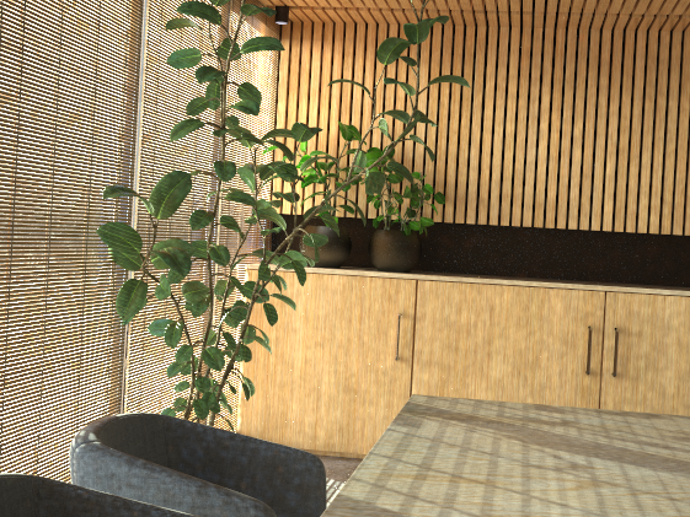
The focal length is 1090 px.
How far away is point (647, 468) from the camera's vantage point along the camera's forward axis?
2918 millimetres

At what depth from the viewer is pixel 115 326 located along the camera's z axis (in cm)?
515

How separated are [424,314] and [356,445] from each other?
1.00 m

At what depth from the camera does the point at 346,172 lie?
7.99m

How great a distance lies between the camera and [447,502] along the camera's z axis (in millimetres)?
2414

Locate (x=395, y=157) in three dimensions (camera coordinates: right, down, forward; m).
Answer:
(0.37, -0.73, 7.92)

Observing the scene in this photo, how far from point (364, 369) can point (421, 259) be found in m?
1.13

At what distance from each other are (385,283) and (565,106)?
1836mm

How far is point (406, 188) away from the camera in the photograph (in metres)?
7.46

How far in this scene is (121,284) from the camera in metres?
5.18

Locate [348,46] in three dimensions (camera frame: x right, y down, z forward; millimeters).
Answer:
(27, -1559, 7966)

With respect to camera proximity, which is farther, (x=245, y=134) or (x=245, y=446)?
(x=245, y=134)

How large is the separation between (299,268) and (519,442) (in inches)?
97.6

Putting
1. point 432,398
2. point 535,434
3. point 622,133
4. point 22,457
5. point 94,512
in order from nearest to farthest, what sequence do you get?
point 94,512 → point 535,434 → point 432,398 → point 22,457 → point 622,133

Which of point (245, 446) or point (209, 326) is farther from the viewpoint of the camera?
point (209, 326)

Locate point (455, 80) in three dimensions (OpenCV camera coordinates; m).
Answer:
(0.54, -0.87, 5.29)

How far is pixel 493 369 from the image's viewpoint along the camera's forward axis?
23.7 ft

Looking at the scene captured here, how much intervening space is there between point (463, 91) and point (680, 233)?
183cm

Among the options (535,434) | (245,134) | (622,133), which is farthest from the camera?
(622,133)

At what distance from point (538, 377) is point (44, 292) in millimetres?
3799

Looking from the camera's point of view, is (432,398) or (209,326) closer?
(432,398)

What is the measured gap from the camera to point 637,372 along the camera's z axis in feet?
23.2

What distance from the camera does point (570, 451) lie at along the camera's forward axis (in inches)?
122
